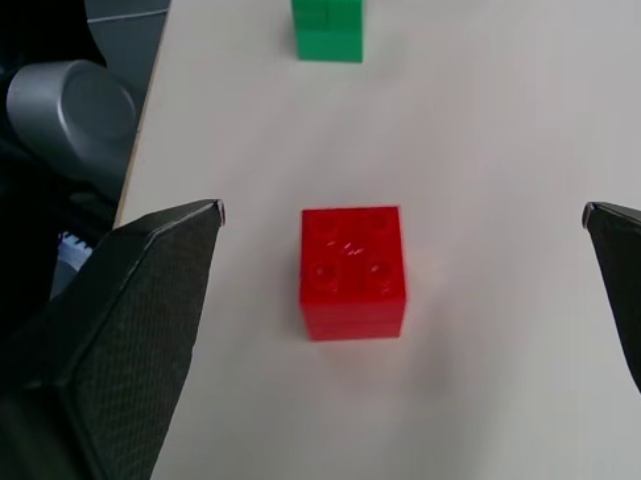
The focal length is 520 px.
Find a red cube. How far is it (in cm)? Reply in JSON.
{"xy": [351, 247], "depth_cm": 15.1}
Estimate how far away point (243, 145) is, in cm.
21.7
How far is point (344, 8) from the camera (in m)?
0.217
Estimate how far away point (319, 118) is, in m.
0.226
